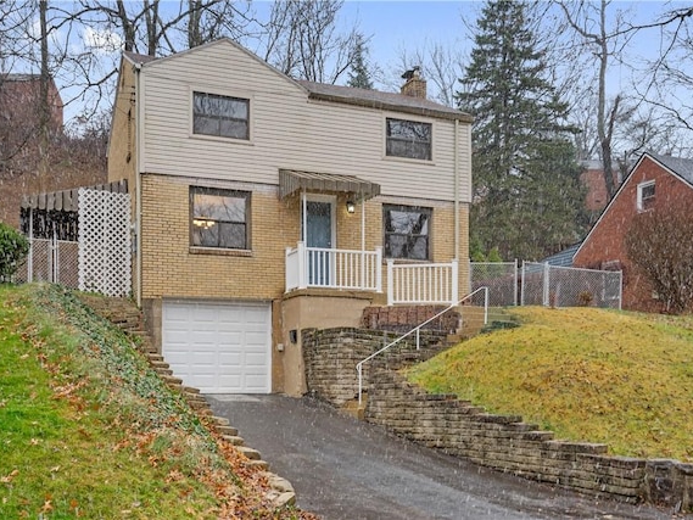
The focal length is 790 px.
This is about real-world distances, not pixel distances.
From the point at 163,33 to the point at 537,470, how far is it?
857 inches

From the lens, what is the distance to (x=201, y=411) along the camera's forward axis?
9.69 metres

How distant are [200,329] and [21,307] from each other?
5.85m

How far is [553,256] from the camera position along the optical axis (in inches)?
1336

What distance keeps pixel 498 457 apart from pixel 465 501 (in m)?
2.22

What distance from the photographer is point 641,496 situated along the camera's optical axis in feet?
30.3

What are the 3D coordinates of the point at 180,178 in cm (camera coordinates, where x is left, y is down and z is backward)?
(345, -170, -1643)

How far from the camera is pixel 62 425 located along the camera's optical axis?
6.48m

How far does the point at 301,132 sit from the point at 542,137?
2259cm

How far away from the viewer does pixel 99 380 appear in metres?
7.61

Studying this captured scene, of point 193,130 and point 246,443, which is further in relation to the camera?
point 193,130

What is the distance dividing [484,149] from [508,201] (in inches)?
117

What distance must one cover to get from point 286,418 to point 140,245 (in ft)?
16.9

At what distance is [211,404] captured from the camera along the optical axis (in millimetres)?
13962

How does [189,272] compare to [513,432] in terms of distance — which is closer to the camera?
[513,432]

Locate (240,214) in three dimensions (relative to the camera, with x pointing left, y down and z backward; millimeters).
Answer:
(2287, -973, -16993)

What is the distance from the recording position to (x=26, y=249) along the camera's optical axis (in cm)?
1474

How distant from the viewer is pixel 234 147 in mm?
16931

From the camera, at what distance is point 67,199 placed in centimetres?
1692

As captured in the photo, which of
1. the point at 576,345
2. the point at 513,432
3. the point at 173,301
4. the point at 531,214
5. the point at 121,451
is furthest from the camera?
the point at 531,214

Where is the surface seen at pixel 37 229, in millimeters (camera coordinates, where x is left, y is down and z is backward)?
(7601, -748, -19390)

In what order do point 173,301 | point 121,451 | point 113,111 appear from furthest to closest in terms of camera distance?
point 113,111, point 173,301, point 121,451

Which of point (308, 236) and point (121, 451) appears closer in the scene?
point (121, 451)
